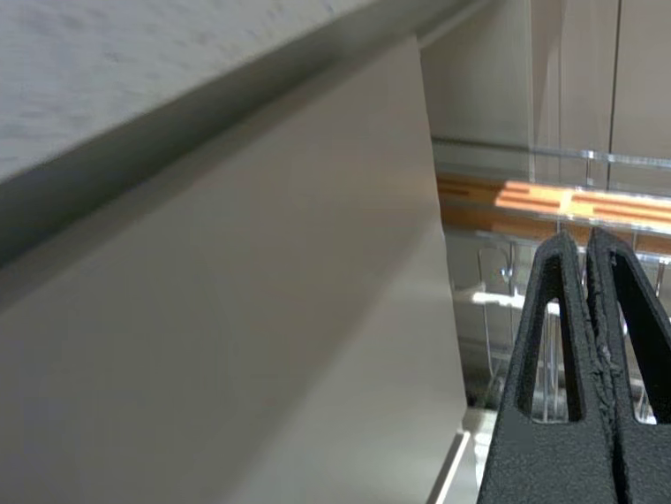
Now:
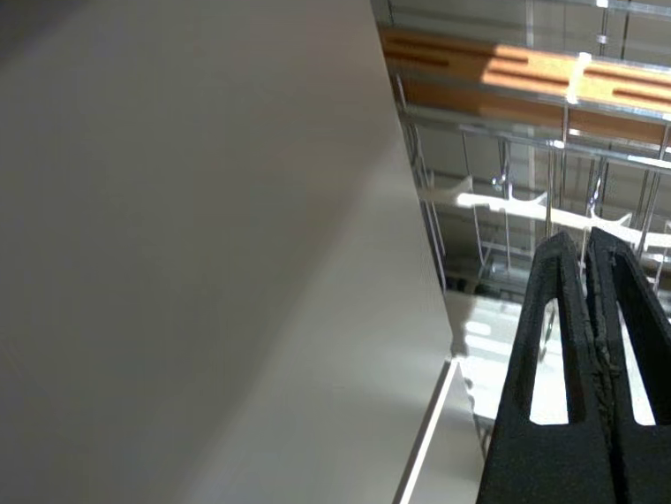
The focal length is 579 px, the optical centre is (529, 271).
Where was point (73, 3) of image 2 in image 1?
[311, 104]
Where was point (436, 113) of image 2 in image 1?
[459, 229]
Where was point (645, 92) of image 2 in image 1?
[618, 210]
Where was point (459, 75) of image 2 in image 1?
[477, 201]
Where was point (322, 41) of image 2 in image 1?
[403, 146]
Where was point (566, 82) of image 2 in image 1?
[558, 204]
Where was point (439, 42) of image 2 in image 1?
[464, 180]
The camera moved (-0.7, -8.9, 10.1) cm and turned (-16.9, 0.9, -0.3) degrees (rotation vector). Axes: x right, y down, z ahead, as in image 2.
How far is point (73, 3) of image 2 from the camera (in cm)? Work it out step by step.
Match in image 1: (311, 104)
Lens distortion: small
Corrected for the turn = (311, 104) rotated by (16.9, -0.9, 0.3) degrees = (269, -108)
Parallax in x = 269 − 73 = 196 px
Pixels from centre = 269 − 529 = -260 px
Depth = (focal length × move right − pixels from centre × move ahead) / parallax = (579 × (-0.7) − (-260) × 10.1) / 196 = (-405.3 − (-2626)) / 196 = 2220.7 / 196 = 11.3 cm
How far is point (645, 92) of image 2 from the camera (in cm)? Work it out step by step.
Match in image 1: (618, 210)
Lens distortion: small
Corrected for the turn = (618, 210) rotated by (16.9, -0.9, 0.3) degrees = (616, 27)
Parallax in y = 27 − 92 = -65 px
Pixels from centre = 27 − 271 = -244 px
Depth = (focal length × move down − pixels from centre × move ahead) / parallax = (579 × (-8.9) − (-244) × 10.1) / (-65) = (-5153.1 − (-2464.4)) / (-65) = -2688.7 / (-65) = 41.4 cm
